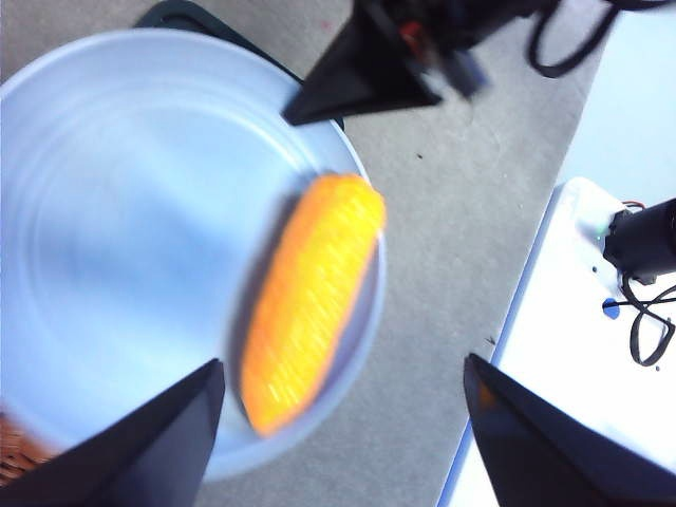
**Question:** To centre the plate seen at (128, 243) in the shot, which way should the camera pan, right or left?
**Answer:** left

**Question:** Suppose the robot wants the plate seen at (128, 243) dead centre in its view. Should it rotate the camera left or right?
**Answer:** left

